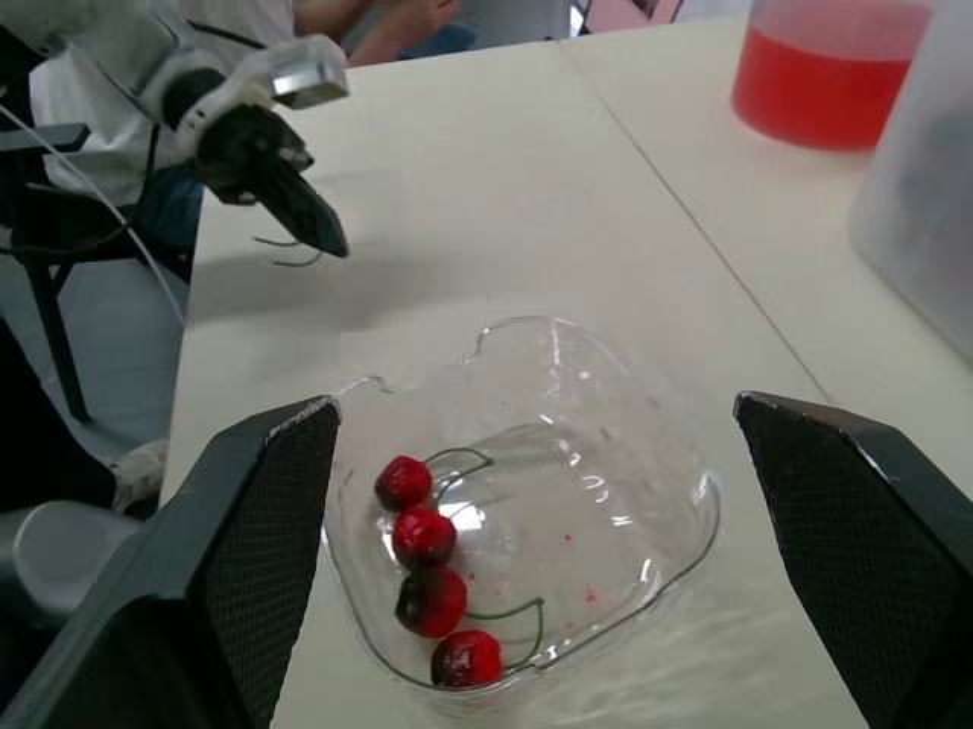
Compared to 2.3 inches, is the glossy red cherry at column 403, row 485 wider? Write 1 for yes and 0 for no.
0
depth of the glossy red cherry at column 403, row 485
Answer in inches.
~12.0 inches
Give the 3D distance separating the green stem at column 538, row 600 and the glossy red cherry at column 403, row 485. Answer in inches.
~3.5 inches
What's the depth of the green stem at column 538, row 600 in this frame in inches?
~10.6 inches
